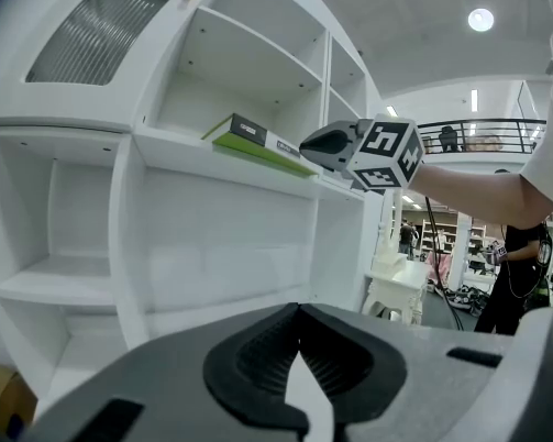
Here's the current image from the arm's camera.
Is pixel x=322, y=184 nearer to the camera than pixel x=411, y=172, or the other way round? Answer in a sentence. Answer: I'd say pixel x=411, y=172.
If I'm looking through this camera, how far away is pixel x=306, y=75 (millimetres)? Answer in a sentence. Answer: That's 388 millimeters.
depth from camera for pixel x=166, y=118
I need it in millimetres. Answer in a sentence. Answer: That's 399 millimeters.
